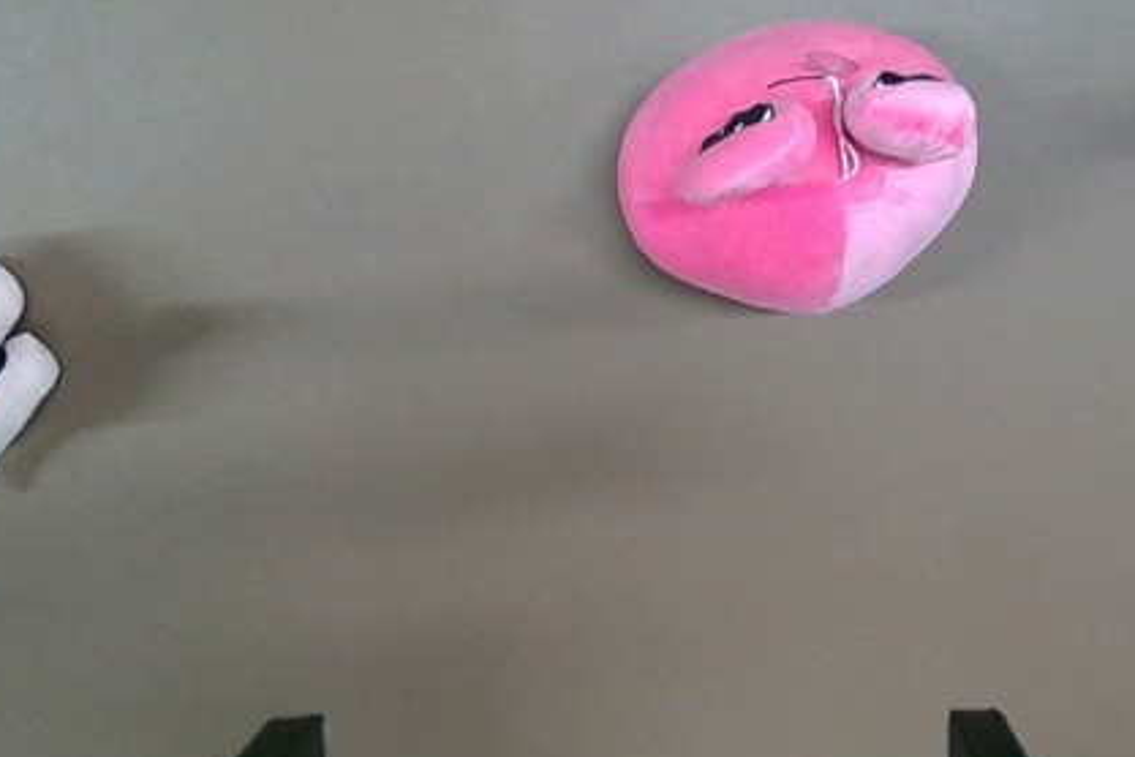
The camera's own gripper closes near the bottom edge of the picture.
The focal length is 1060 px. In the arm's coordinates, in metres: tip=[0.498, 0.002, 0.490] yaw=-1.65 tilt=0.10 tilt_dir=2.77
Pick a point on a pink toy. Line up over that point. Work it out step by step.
Pink toy: at (790, 170)
Where the gripper would land: (703, 291)
Gap right in the picture ≈ 0.042 m
Gap up in the picture ≈ 0.069 m
Picture right, in the arm's axes = (cos(yaw), sin(yaw)) = (cos(-1.65), sin(-1.65)) = (-0.079, -0.997)
Picture up, in the arm's axes = (-sin(yaw), cos(yaw)) = (0.997, -0.079)
Move = gap right × picture right + gap up × picture up = 0.042 × (-0.079, -0.997) + 0.069 × (0.997, -0.079) = (0.065, -0.047) m
Goal = tip + move = (0.498, 0.002) + (0.065, -0.047) = (0.563, -0.045) m
Length of the move = √(0.065² + (-0.047)²) = 0.080 m
Lined up already (within 0.02 m)? 0.080 ≥ 0.02, so no
